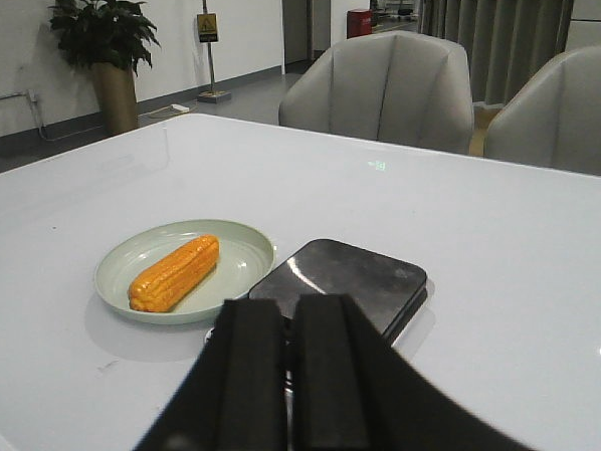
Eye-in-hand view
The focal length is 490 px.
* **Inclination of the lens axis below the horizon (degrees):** 28°
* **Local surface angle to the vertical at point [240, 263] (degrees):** 86°
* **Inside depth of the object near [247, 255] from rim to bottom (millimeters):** 23 mm
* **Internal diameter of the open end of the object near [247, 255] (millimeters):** 194 mm
